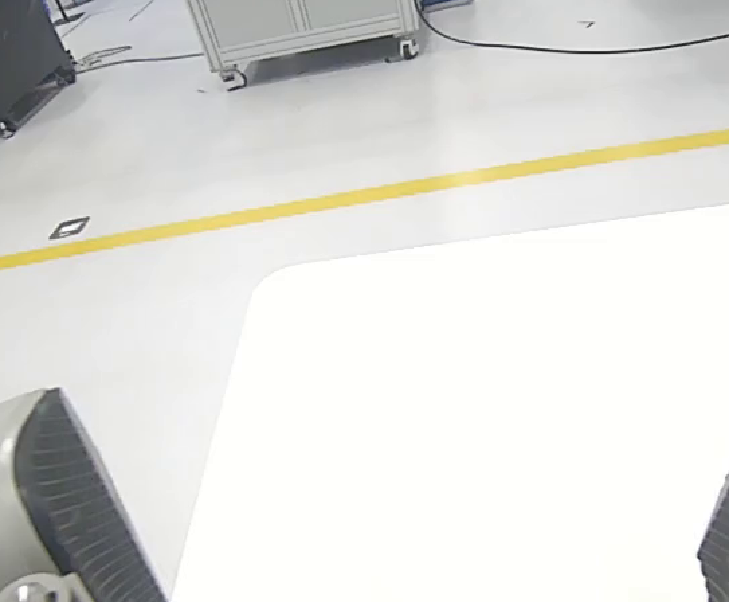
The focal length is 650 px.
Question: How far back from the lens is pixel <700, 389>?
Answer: 0.32 m.

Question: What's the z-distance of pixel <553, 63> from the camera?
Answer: 2.61 m.

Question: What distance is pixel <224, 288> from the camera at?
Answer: 1.84 m.

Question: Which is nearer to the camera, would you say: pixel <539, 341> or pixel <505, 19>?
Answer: Pixel <539, 341>.

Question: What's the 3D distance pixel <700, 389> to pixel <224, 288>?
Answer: 1.62 m.

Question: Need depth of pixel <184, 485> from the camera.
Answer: 1.30 m.

